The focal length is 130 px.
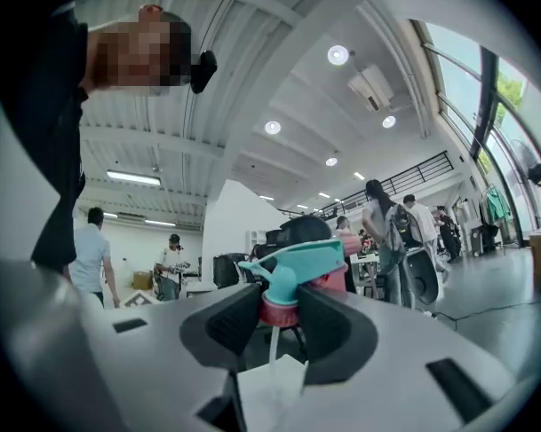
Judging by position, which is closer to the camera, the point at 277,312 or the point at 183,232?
the point at 277,312

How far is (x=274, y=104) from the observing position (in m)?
3.267

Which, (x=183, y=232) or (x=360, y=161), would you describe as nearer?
(x=183, y=232)

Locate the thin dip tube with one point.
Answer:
[273,350]

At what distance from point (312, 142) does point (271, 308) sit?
18.552 ft

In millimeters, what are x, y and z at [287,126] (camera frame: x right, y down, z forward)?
(534, -3032, 4020)

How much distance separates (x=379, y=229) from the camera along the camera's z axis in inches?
37.69

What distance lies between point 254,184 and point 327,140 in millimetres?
3739

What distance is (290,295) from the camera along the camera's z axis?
95 mm

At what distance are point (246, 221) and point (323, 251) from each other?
153.60 inches

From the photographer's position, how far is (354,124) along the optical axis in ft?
12.317

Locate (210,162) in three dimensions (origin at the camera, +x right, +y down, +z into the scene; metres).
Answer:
(-1.105, -0.982, 2.297)

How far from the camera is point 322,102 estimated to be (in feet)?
10.405

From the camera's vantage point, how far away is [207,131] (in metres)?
1.665

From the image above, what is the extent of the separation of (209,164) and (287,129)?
3.185 m

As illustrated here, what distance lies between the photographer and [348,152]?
16.474 ft

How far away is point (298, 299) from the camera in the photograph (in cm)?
9.6

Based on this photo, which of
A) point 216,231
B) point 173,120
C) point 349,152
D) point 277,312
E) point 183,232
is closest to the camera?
point 277,312
